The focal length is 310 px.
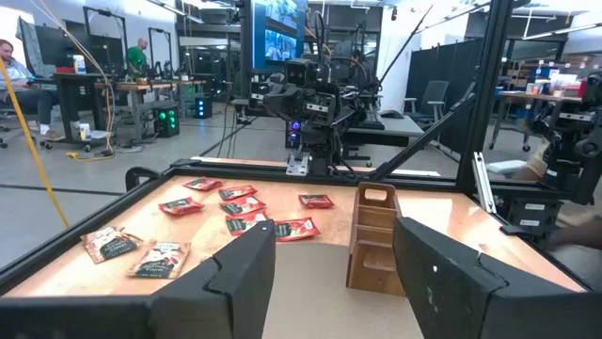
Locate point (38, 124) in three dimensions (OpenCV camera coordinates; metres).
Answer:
(-3.468, -0.618, 3.937)

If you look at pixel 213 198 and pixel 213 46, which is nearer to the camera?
pixel 213 198

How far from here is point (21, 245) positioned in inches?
74.85

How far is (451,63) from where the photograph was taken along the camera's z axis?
139.20 inches

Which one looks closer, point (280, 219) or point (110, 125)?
point (280, 219)

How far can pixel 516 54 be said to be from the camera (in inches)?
172.00

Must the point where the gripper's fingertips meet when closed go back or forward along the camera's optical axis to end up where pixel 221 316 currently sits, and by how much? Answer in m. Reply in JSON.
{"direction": "back", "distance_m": 0.054}

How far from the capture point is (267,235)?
0.089 m

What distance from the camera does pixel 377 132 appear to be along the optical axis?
3.823 feet

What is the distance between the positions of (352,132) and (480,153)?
1.690 ft

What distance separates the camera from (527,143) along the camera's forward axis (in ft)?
15.447

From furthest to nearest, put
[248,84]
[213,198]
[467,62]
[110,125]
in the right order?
[110,125]
[467,62]
[248,84]
[213,198]

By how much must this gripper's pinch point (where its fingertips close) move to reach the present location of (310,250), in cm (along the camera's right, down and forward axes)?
(0.1, 10.1, 36.2)

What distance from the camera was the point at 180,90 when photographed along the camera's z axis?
4935 millimetres

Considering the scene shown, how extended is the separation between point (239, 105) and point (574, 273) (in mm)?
1182

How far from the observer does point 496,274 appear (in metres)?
0.063

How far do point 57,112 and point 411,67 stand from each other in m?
4.796

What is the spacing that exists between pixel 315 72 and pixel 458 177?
438 millimetres

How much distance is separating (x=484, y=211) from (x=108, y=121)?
4.500 meters

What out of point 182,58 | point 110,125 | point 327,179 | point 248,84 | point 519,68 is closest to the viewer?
point 327,179

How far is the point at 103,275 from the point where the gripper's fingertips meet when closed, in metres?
0.402

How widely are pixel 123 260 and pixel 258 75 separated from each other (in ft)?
3.181

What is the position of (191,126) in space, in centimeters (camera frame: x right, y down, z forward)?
(-191.1, -77.4, 518.1)

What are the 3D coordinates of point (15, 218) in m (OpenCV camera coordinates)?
(-2.104, 0.341, 2.204)

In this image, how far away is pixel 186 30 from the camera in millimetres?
4791

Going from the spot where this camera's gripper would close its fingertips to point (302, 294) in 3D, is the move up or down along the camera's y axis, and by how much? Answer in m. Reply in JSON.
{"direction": "down", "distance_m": 0.133}
